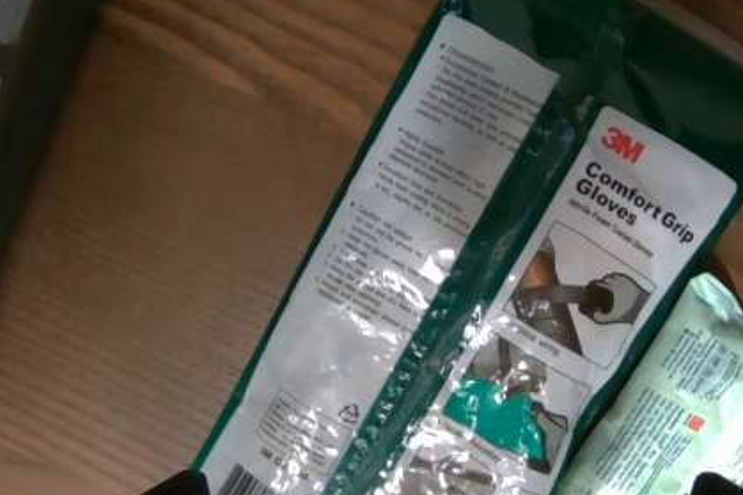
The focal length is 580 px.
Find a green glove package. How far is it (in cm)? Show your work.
Pixel: (570, 146)
Endpoints: (319, 233), (598, 407)
Apparent size = √((598 − 319)² + (407 − 233)²) = 329 px
True size ≈ 12.8 cm
Distance from the camera = focal length × true size / apparent size = 580 × 12.8 / 329 = 22.6 cm
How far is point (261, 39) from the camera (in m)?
0.227
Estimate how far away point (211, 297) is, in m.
0.240
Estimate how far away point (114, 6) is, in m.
0.228
